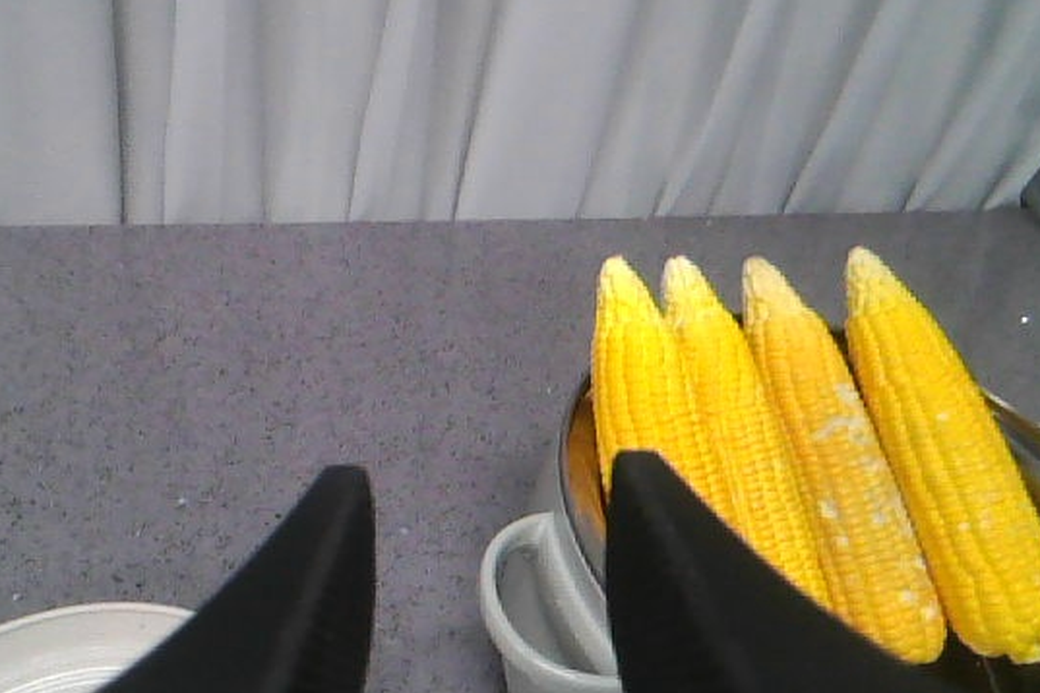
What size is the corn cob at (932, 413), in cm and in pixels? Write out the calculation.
True size ≈ 18.5 cm
Opposite edges: (867, 250), (1032, 661)
Size in pixels = √((1032 - 867)² + (661 - 250)²) = 443 px
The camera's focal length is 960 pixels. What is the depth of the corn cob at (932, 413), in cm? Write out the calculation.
Distance from the camera = focal length × true size / size in pixels = 960 × 18.5 / 443 = 40.1 cm
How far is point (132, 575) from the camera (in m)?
0.45
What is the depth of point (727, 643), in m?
0.08
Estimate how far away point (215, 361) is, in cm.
58.1
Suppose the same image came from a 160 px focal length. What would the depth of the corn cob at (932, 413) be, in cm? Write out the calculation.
Distance from the camera = focal length × true size / size in pixels = 160 × 18.5 / 443 = 6.7 cm
